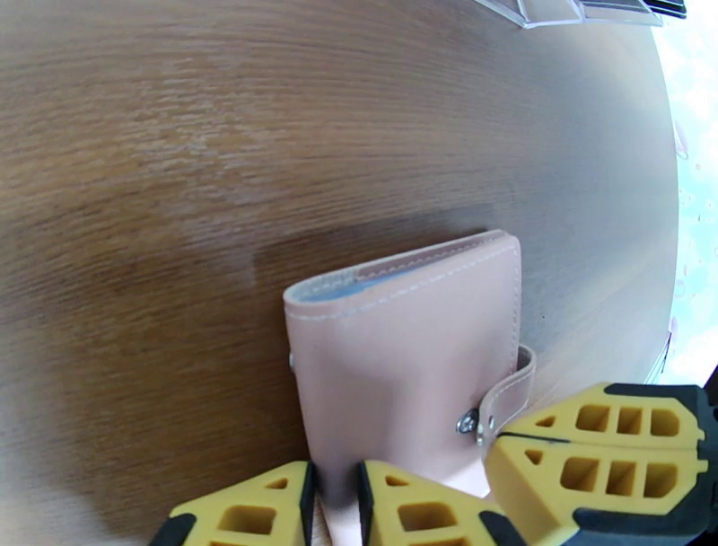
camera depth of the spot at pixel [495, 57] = 106 mm
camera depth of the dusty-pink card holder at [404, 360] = 83 mm
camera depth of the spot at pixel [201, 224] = 72 mm
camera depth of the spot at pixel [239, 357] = 80 mm
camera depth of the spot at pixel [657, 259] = 246 mm
